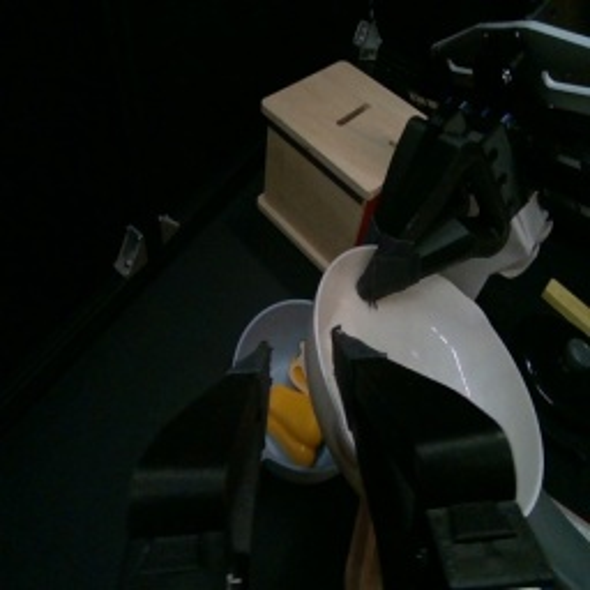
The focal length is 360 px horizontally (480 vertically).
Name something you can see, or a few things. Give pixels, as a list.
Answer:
- pan (425, 372)

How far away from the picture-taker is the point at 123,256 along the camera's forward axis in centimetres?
33.8
